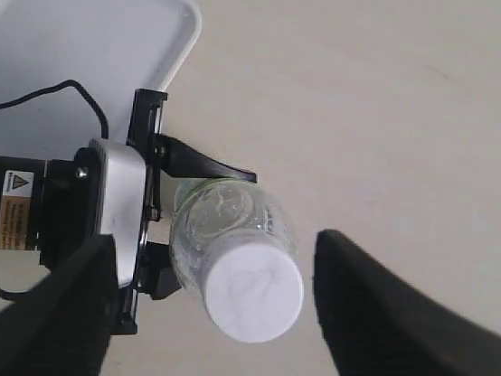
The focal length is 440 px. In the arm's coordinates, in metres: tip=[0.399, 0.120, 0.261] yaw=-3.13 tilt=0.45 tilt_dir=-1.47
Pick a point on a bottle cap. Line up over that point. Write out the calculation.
Bottle cap: pixel (252, 287)
Spot straight below the gripper: (217, 237)
Gap right in the picture ≈ 0.014 m
Gap up in the picture ≈ -0.017 m
Picture right, in the arm's axes = (cos(yaw), sin(yaw)) = (cos(-3.13), sin(-3.13)) = (-1.000, -0.012)
Picture up, in the arm's axes = (-sin(yaw), cos(yaw)) = (0.012, -1.000)
Move = gap right × picture right + gap up × picture up = 0.014 × (-1.000, -0.012) + (-0.017) × (0.012, -1.000) = (-0.014, 0.017) m
New position = tip + move = (0.399, 0.120) + (-0.014, 0.017) = (0.385, 0.137) m
Distance to move = √((-0.014)² + 0.017²) = 0.022 m
Lined up to begin with (within 0.02 m)? 0.022 ≥ 0.02, so no
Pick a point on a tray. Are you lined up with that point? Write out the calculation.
Tray: pixel (68, 12)
Spot straight below the gripper: (217, 237)
Gap right in the picture ≈ -0.143 m
Gap up in the picture ≈ 0.180 m
Picture right, in the arm's axes = (cos(yaw), sin(yaw)) = (cos(-3.13), sin(-3.13)) = (-1.000, -0.012)
Picture up, in the arm's axes = (-sin(yaw), cos(yaw)) = (0.012, -1.000)
Move = gap right × picture right + gap up × picture up = -0.143 × (-1.000, -0.012) + 0.180 × (0.012, -1.000) = (0.145, -0.178) m
New position = tip + move = (0.399, 0.120) + (0.145, -0.178) = (0.544, -0.058) m
Distance to move = √(0.145² + (-0.178)²) = 0.230 m
Lined up (within 0.02 m)? 0.230 ≥ 0.02, so no
